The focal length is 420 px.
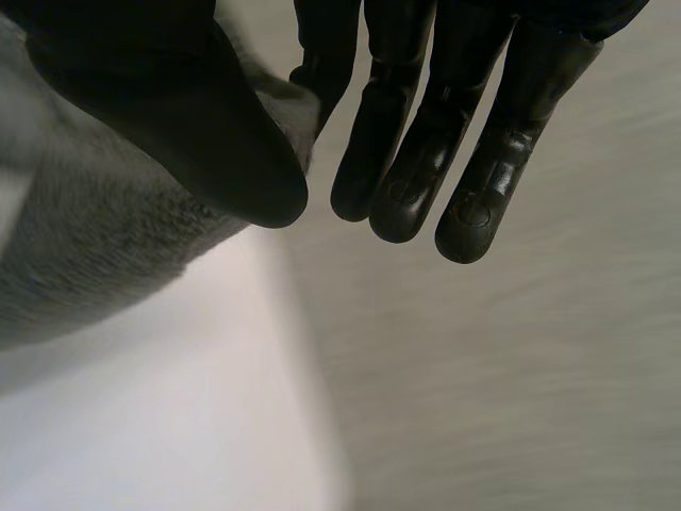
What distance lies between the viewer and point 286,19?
633 mm

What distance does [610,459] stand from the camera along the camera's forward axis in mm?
523

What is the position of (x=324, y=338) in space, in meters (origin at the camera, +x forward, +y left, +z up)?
(0.647, 0.020, -0.132)

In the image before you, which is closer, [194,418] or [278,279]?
[194,418]

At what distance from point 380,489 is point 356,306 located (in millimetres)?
284

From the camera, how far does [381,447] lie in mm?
628

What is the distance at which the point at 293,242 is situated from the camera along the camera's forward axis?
653 mm

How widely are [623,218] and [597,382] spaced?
0.675 ft

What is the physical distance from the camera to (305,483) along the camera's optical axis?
1.896 ft

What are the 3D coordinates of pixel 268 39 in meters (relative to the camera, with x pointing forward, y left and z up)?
(0.645, 0.105, 0.328)

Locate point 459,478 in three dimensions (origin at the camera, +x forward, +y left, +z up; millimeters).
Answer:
(590, -174, -321)

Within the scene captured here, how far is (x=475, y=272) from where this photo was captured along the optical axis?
56.3 cm

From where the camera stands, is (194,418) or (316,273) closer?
(194,418)

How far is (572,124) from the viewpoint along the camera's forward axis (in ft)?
1.679

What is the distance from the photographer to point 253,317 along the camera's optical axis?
1.864 ft

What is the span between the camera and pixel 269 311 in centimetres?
59.8

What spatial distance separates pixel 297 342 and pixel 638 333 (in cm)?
44.6

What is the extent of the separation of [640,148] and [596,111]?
66mm

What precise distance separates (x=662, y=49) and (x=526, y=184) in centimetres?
20.5

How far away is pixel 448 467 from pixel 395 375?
5.88 inches
